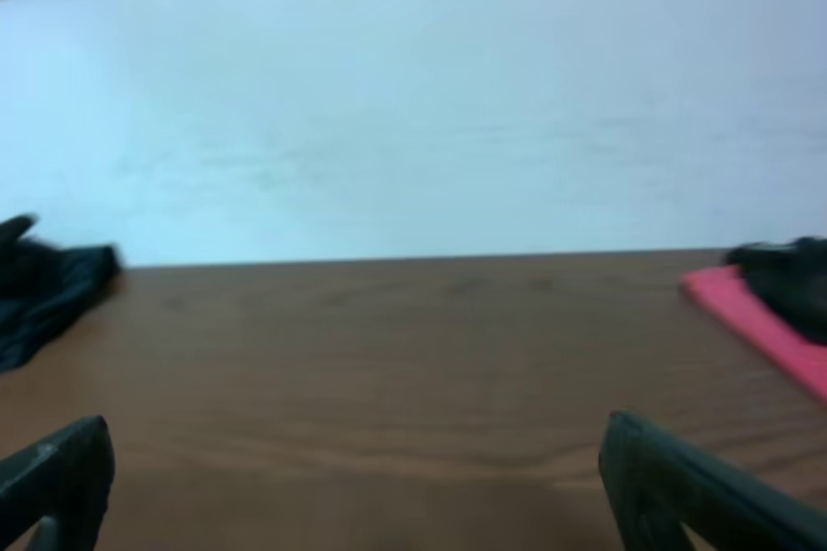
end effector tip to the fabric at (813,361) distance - 16.7 inches
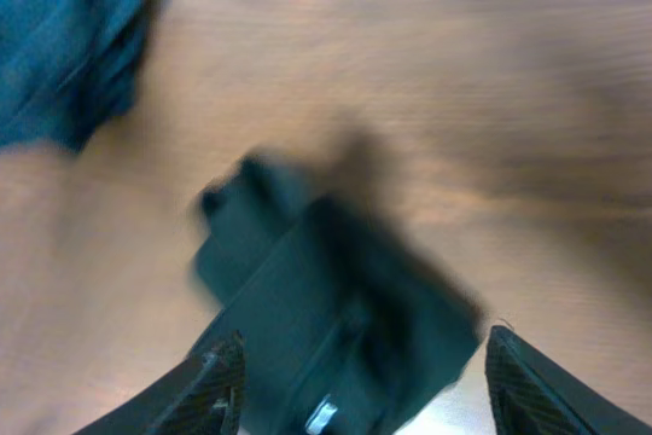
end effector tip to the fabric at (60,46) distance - 17.3 inches
